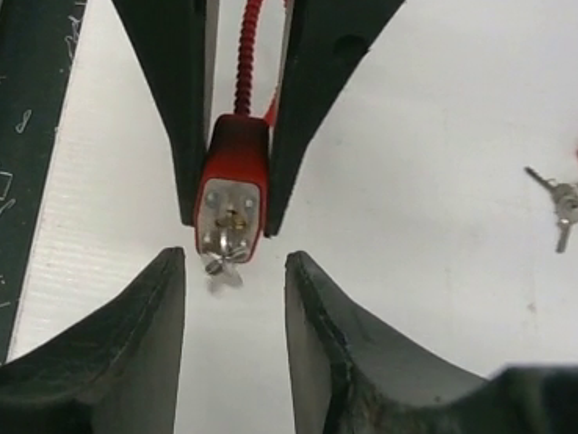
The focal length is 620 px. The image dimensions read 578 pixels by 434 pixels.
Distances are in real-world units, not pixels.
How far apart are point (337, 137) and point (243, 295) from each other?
94 millimetres

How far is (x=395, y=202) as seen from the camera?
30.7 centimetres

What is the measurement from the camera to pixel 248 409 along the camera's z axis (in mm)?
257

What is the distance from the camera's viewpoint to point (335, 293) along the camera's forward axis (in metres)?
0.115

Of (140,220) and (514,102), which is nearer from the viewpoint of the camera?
(140,220)

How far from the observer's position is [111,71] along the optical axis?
281 millimetres

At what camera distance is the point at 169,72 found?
0.140 meters

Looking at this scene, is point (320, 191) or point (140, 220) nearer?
point (140, 220)

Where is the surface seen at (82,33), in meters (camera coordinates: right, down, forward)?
(-0.099, -0.087, 0.282)

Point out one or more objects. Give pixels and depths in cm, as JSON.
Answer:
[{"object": "lock", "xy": [235, 176], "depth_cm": 16.4}, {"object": "key", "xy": [227, 259], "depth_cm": 17.4}]

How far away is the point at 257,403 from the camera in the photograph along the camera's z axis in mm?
259

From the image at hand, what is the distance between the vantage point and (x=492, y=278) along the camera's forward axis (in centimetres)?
31.1

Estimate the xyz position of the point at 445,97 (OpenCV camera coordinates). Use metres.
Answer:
(0.084, -0.064, 0.335)

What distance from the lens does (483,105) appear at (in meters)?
0.341

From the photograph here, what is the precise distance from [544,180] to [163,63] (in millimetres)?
258

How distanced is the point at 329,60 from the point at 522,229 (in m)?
0.222

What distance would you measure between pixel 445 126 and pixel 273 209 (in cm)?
17.8

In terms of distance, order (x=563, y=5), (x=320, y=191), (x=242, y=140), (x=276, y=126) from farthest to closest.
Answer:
(x=563, y=5), (x=320, y=191), (x=242, y=140), (x=276, y=126)
